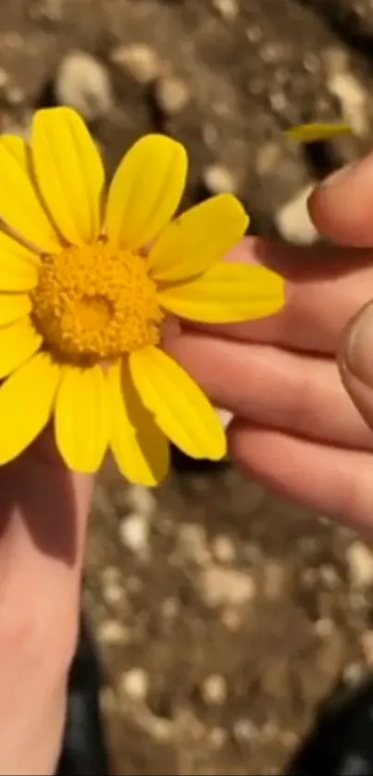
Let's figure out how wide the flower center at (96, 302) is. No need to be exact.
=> about 2 centimeters
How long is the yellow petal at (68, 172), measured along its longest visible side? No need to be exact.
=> about 2 centimeters
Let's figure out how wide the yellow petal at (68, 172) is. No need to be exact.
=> about 1 centimeter
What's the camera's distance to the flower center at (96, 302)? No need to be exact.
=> about 29 centimeters
